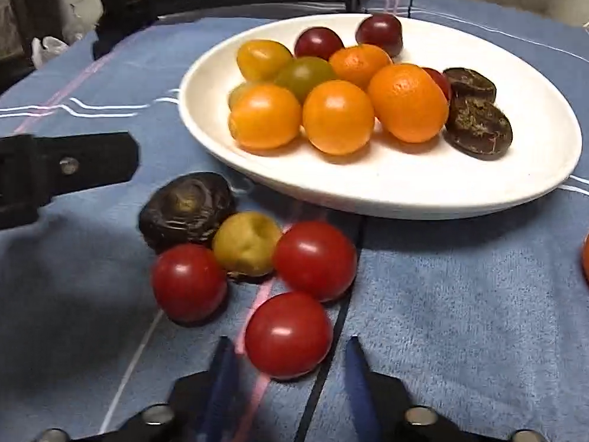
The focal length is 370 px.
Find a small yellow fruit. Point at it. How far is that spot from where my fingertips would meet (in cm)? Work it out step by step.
Where the fingertips would meet: pixel (294, 354), depth ≈ 12.9 cm
Small yellow fruit: pixel (246, 244), depth ≈ 14.1 cm
Forward = object depth − fingertip depth = 14.1 − 12.9 = 1.2 cm
Right of the fingertips ≈ -1.8 cm
Down from the fingertips ≈ -4.0 cm
Straight-line distance = √(forward² + right² + down²) = √(1.2² + (-1.8)² + (-4.0)²) = 4.5 cm
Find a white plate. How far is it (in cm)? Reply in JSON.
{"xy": [407, 202], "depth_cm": 12.4}
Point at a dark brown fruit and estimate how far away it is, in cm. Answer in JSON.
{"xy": [187, 210], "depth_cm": 15.6}
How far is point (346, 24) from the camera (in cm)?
27.8
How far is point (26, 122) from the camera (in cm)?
29.4
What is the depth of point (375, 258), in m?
0.154
